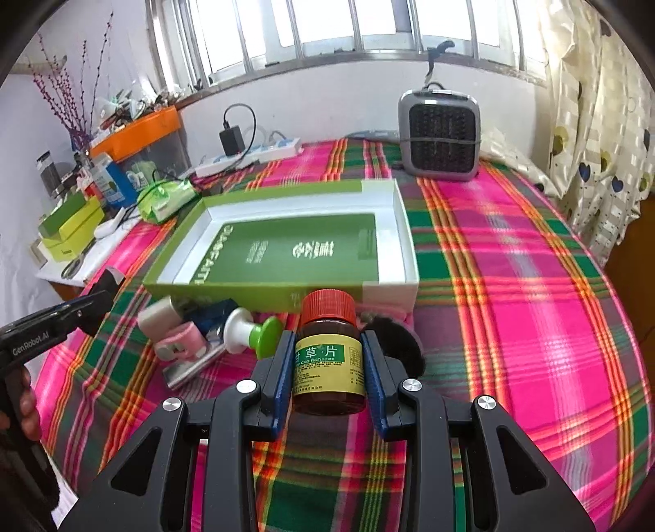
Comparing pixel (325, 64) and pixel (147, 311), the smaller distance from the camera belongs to pixel (147, 311).
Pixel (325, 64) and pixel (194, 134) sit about 43 centimeters from each other.
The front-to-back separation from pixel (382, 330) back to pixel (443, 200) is 14 centimeters.
